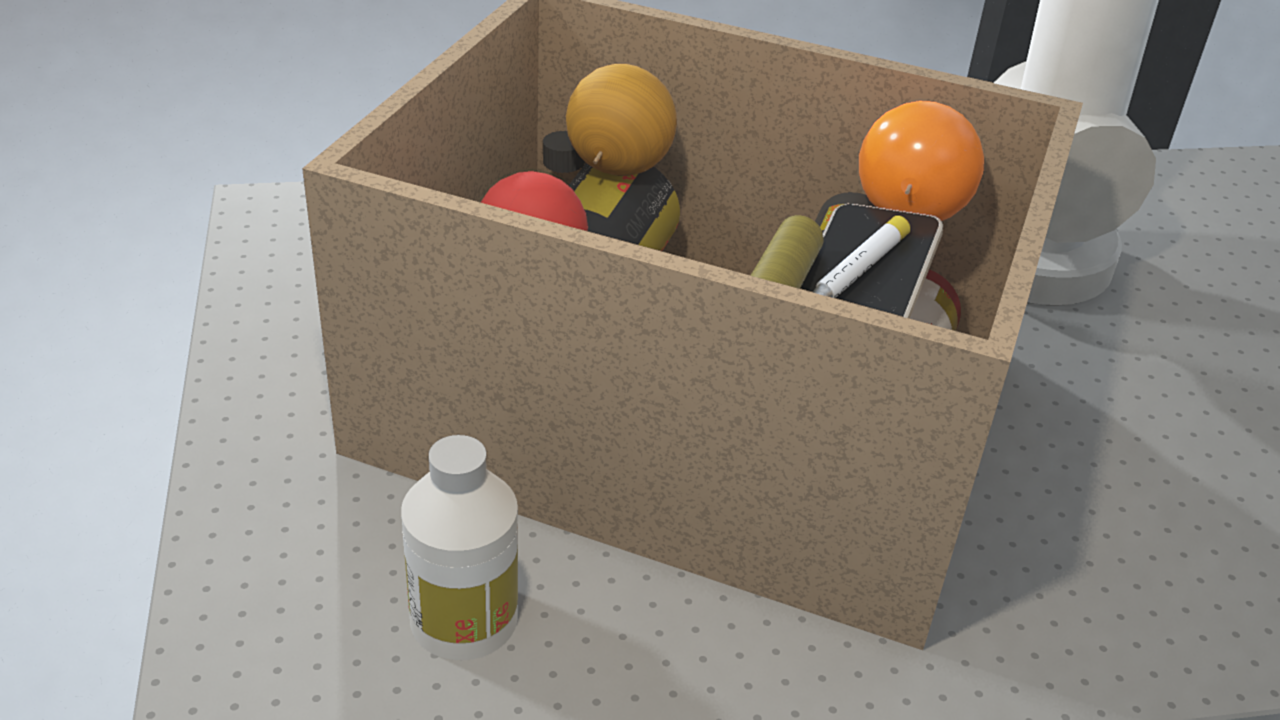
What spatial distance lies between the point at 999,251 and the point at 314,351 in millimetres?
500

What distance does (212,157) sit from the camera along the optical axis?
2567 mm

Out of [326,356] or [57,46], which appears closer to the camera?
[326,356]

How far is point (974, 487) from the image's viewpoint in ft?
2.91

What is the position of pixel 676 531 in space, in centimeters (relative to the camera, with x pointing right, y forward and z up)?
(2.2, 79.5, -10.4)

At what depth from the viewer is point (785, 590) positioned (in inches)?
31.08

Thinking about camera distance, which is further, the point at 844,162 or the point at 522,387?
the point at 844,162

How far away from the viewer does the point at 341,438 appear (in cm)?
86.5

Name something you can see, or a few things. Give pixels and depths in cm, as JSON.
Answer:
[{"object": "cap", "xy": [560, 153], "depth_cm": 94.7}, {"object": "marker", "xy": [863, 257], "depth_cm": 80.5}]

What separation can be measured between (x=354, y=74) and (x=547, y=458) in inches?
88.78

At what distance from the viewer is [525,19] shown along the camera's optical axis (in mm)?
938

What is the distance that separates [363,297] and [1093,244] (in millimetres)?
611

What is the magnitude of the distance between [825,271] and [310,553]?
366mm

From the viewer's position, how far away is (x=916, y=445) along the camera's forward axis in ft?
2.26

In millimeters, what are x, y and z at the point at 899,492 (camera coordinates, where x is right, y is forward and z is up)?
(141, 711, -72)

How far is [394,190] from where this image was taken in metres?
0.73

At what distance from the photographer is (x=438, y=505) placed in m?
0.69

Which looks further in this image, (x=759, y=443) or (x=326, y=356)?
(x=326, y=356)
